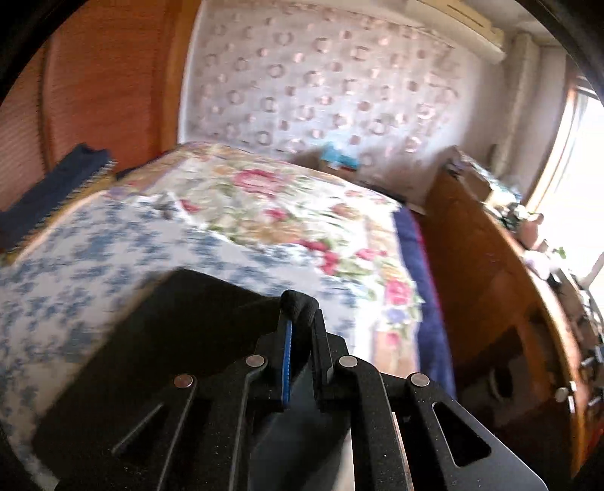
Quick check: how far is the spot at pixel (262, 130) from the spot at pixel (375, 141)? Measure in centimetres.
98.1
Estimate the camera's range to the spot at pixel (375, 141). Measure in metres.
1.760
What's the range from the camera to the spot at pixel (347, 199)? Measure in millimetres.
1359
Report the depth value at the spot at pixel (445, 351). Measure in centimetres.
66.4
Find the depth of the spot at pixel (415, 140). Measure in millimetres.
1655
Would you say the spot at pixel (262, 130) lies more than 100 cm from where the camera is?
yep
